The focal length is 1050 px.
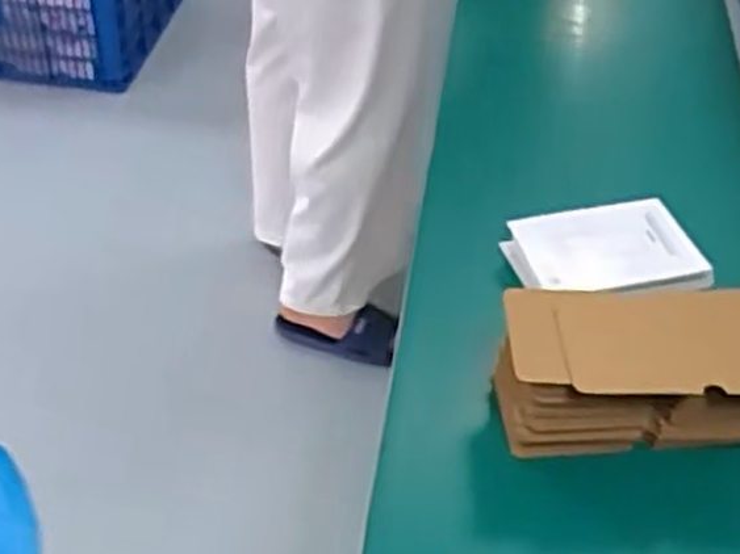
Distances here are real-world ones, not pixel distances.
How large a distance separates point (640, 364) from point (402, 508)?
177mm

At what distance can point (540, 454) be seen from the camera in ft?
2.25

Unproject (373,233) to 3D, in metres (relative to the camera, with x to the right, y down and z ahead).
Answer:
(0.006, -0.070, 1.681)

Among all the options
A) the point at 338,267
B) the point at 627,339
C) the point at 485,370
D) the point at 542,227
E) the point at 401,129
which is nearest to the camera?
the point at 627,339

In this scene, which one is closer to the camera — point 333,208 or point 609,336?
point 609,336

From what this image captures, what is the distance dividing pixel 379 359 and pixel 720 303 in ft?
3.70

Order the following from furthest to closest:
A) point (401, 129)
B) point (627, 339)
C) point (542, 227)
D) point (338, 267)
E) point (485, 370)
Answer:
point (338, 267), point (401, 129), point (542, 227), point (485, 370), point (627, 339)

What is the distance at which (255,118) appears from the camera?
1.75 meters

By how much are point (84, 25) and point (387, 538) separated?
6.258 ft

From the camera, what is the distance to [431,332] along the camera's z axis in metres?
0.80

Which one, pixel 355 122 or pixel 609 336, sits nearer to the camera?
pixel 609 336

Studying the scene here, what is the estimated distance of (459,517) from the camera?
66.1cm

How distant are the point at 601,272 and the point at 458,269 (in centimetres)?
11.4

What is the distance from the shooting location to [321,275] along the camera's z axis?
5.709 feet

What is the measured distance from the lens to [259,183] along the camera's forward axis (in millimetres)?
1787

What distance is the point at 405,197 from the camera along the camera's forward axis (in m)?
1.62

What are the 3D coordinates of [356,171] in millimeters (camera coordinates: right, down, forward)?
(-20, -163, 1615)

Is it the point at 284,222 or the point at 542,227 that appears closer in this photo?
the point at 542,227

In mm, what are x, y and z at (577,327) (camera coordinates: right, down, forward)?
(133, 32, 668)

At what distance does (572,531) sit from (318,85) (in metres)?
1.06

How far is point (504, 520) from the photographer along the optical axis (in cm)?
65.5

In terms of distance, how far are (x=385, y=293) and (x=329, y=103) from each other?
0.34 m

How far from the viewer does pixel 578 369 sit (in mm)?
639
